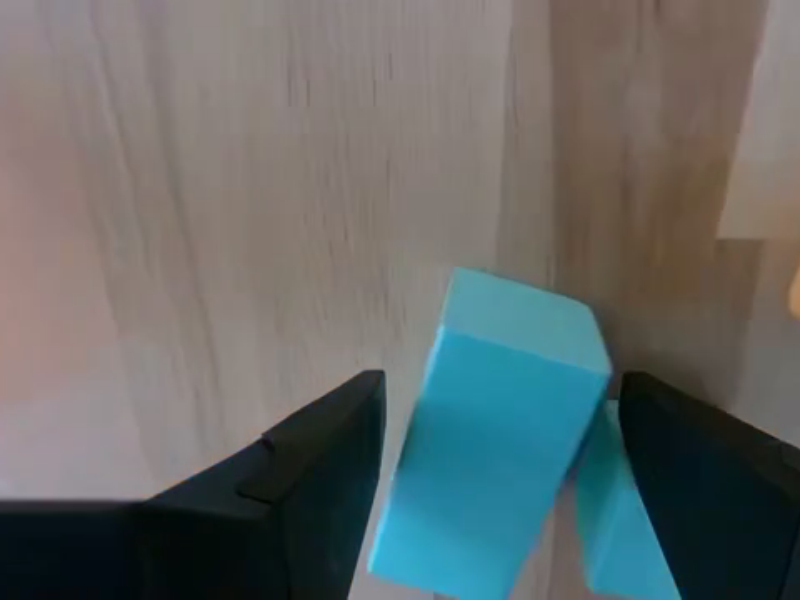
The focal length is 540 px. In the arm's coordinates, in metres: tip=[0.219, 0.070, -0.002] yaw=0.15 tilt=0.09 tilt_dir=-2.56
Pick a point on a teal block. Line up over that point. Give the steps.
Teal block: at (502, 437)
Spot straight below the gripper: (513, 399)
Offset right in the image: about -0.002 m
Offset up in the image: about 0.001 m
Image right, in the arm's axes = (cos(yaw), sin(yaw)) = (cos(0.15), sin(0.15)) = (0.989, 0.149)
Image up, in the arm's axes = (-sin(yaw), cos(yaw)) = (-0.149, 0.989)
Move = offset right * image right + offset up * image up = -0.002 * (0.989, 0.149) + 0.001 * (-0.149, 0.989) = (-0.002, 0.001) m
Goal = tip + move = (0.219, 0.070) + (-0.002, 0.001) = (0.217, 0.071) m
Length of the move = sqrt((-0.002)^2 + 0.001^2) = 0.002 m
Lined up already (within 0.02 m)? 0.002 < 0.02, so yes
